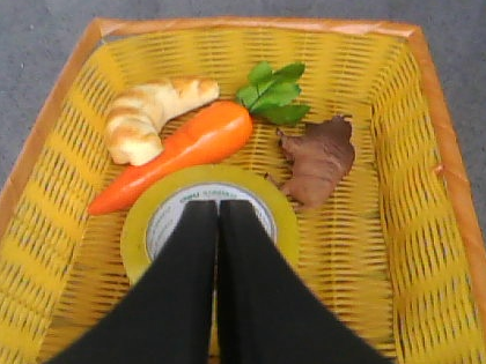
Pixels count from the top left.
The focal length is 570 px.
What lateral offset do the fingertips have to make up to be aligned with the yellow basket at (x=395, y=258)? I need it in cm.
right 11.3

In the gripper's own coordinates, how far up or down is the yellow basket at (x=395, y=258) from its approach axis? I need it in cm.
down 15.9

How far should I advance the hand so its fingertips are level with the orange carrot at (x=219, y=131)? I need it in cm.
30.3

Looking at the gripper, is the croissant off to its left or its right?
left

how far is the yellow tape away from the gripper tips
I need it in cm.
25.9

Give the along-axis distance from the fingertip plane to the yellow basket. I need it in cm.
22.3

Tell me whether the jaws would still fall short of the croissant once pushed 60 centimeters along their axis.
No.

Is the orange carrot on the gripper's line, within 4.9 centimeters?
No.

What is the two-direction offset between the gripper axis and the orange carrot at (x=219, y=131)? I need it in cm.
left 0.4, down 10.2

